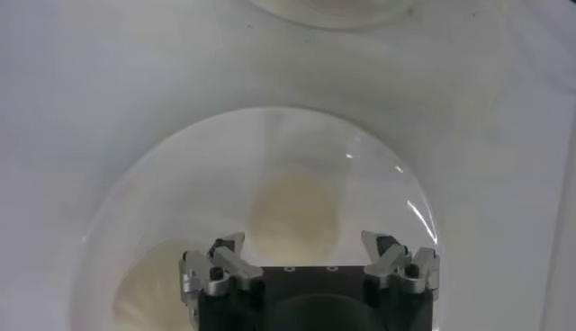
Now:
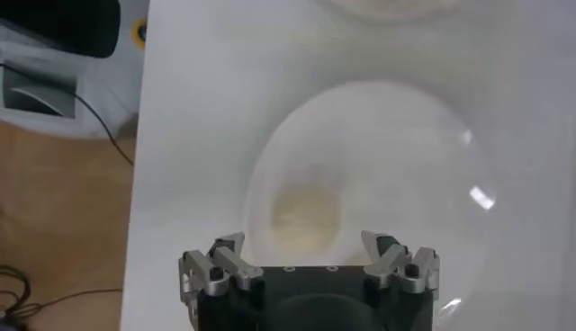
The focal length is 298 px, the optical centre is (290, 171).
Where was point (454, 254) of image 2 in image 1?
out of view
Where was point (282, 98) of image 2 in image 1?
[154, 121]
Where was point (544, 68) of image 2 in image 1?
[520, 104]
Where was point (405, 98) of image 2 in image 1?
[328, 133]
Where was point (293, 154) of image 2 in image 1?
[162, 202]
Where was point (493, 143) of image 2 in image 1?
[450, 196]
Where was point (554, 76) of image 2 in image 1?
[532, 115]
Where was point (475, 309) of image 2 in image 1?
out of view
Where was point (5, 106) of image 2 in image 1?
out of view
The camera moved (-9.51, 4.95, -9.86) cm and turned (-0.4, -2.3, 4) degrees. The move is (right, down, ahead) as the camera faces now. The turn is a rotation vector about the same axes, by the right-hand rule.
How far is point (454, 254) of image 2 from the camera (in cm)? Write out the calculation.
In image 1: out of view, so can't triangulate
Estimated depth ≈ 38.5 cm
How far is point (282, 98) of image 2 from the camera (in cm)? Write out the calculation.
In image 1: (154, 121)
Lens distortion: small
With the camera's turn undone = (154, 121) rotated by (0.4, 2.3, -4) degrees = (165, 129)
Disparity in x = 165 - 282 = -117 px
Pixels from centre = 165 - 290 = -125 px
Depth = (focal length × move right - pixels from centre × move ahead) / disparity = (298 × (-9.51) - (-125) × (-9.86)) / (-117) = (-2833.98 - 1232.5) / (-117) = -4066.48 / (-117) = 34.8 cm
